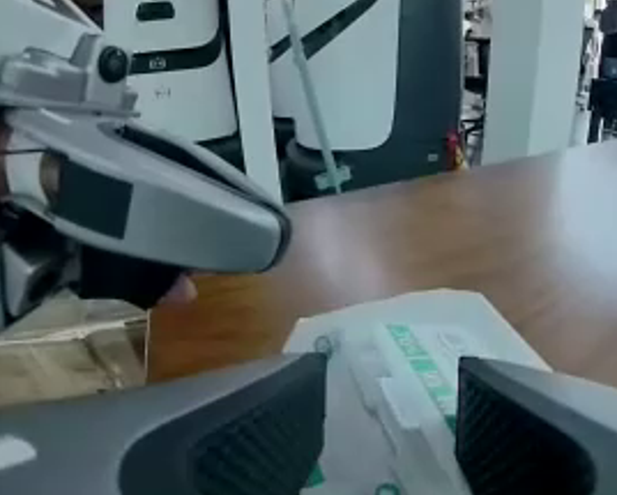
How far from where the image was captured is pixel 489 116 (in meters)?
1.040

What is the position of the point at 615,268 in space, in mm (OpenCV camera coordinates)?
(278, 30, 244)

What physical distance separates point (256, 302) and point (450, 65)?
4.211ft

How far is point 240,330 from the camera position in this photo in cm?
26.3

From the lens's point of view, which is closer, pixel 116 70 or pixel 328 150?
pixel 116 70

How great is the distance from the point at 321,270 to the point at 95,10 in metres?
2.864

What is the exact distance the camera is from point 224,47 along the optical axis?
1.546 metres

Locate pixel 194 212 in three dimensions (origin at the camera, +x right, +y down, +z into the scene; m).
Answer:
(-0.036, -0.010, 0.109)

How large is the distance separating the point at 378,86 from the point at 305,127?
384mm

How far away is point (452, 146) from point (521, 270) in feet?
3.883

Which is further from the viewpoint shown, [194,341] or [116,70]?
[194,341]

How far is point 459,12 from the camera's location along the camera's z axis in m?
1.064

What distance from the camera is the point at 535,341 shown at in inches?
8.01

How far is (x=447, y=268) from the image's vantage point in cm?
29.2

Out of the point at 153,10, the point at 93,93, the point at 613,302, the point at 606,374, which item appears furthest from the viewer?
the point at 153,10

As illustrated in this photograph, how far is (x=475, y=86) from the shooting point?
6.955 feet

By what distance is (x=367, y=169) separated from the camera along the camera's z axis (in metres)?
1.325
